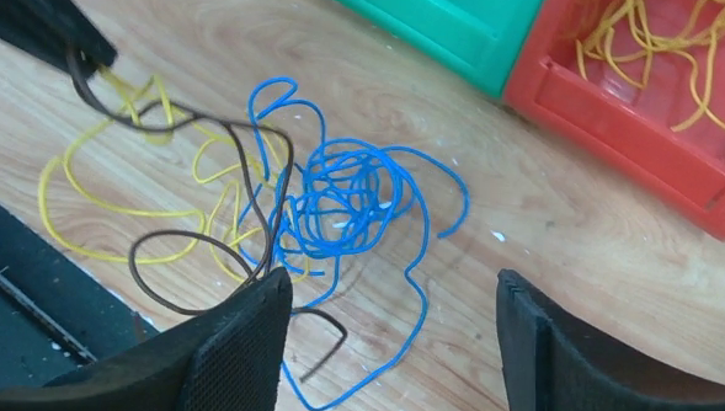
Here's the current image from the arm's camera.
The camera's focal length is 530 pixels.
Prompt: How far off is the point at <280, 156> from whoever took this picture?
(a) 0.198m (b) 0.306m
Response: b

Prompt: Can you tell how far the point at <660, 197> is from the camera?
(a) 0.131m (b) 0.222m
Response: b

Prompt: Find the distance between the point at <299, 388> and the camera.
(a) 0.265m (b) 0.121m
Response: a

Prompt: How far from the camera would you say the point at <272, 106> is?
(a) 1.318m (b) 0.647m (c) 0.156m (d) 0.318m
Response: d

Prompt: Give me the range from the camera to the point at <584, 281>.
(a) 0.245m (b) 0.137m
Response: a

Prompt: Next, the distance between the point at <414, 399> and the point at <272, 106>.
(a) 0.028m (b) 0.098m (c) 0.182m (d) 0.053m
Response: c

